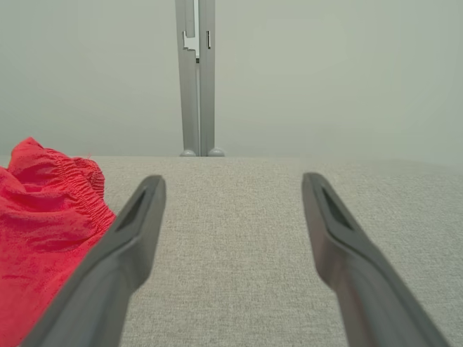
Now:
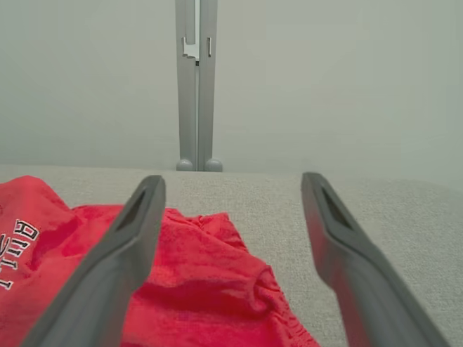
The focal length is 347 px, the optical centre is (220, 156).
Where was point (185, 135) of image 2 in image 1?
[188, 126]
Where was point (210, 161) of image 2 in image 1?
[212, 150]
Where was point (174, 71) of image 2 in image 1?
[175, 64]
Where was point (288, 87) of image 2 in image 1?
[286, 76]
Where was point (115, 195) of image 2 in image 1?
[119, 179]
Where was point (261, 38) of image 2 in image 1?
[258, 29]
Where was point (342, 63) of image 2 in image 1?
[337, 51]
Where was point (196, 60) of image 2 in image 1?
[196, 52]
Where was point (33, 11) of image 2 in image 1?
[38, 11]
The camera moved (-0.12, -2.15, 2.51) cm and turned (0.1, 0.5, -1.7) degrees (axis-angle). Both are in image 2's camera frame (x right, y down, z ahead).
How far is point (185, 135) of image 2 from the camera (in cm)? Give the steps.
Same point in image 1: (188, 126)
Lens distortion: small
With the camera's turn undone = (188, 126) rotated by (-0.1, -0.5, 1.7) degrees = (186, 126)
Shift in y = 126 - 135 = -9 px, too small to triangulate
Depth ≈ 75.4 cm
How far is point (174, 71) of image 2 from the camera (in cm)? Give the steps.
Same point in image 1: (175, 64)
Lens distortion: small
With the camera's turn undone = (175, 64) rotated by (-0.1, -0.5, 1.7) degrees = (175, 63)
Shift in y = 63 - 71 = -8 px, too small to triangulate
Depth ≈ 69.1 cm
